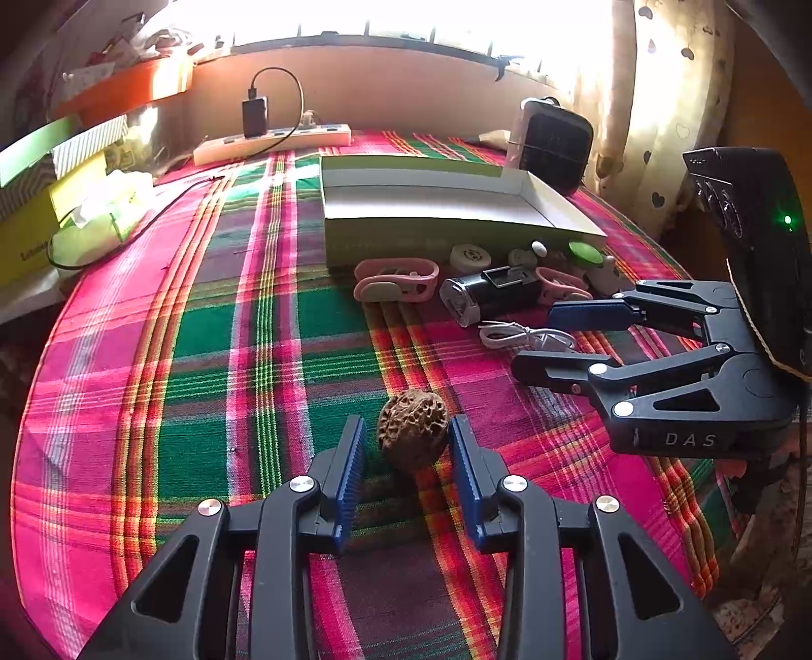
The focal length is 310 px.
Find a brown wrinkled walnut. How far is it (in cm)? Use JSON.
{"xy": [412, 422], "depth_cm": 10.4}
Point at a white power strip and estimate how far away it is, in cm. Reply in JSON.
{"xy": [229, 147], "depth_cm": 34.9}
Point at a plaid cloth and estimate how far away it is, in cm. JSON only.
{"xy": [198, 367], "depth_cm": 13.5}
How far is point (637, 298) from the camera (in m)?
0.141
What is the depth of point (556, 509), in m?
0.068
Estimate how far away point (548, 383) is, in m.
0.139
